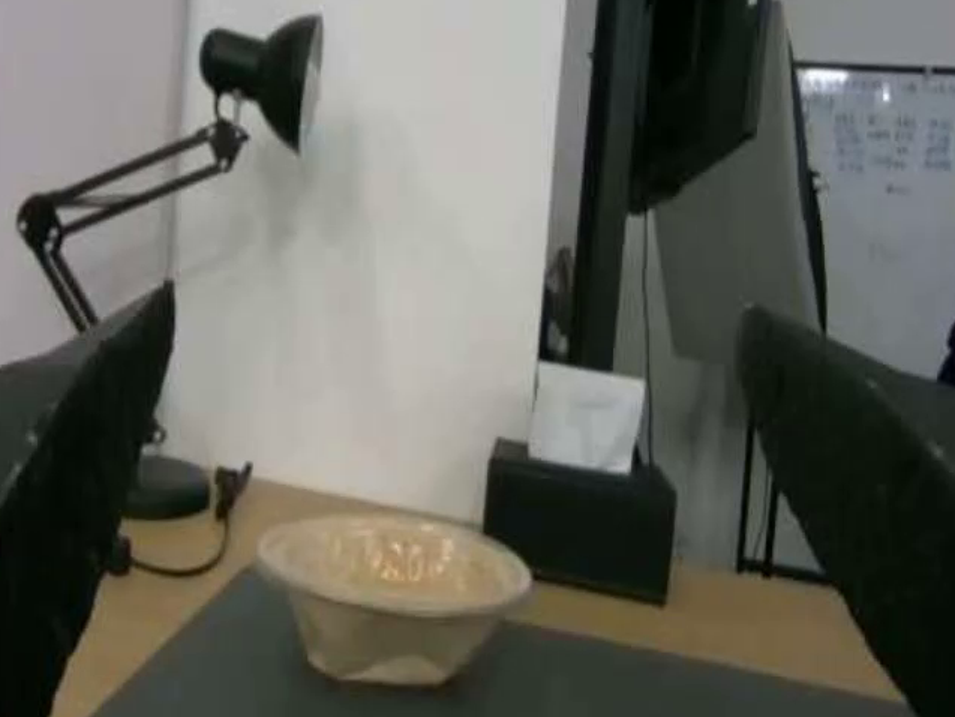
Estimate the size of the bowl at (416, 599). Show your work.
Real size ≈ 16.9 cm
Edges: (290, 599), (522, 599)
Apparent size = 522 − 290 = 232 px
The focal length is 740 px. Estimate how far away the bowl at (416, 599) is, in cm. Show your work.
Depth = focal length × real size / apparent size = 740 × 16.9 / 232 = 53.9 cm
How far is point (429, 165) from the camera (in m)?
0.975
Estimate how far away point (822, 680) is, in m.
0.645
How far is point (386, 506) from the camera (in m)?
0.988
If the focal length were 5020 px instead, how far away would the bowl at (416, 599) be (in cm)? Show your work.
Depth = focal length × real size / apparent size = 5020 × 16.9 / 232 = 365.7 cm
